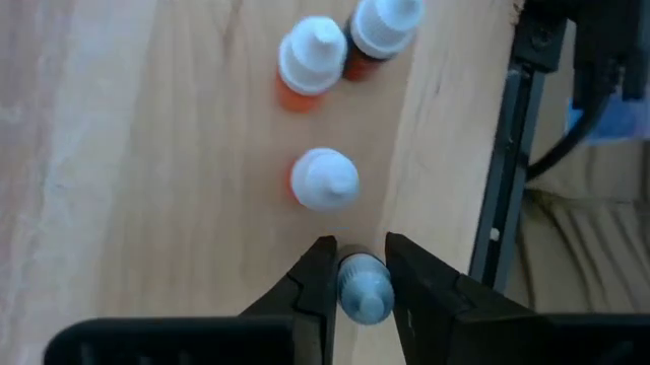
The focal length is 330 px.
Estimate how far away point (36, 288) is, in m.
0.100
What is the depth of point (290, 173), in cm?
11.6
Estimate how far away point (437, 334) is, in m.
0.065
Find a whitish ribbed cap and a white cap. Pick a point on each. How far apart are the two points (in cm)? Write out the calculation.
Whitish ribbed cap: at (323, 172), depth ~ 8.1 cm
White cap: at (315, 45), depth ~ 7.6 cm
Difference in the image plane ~ 3.0 cm
Depth difference = 8.1 - 7.6 = 0.5 cm
Total distance = sqrt(difference in the image plane**2 + depth difference**2) = sqrt(3.0**2 + 0.5**2) = 3.0 cm
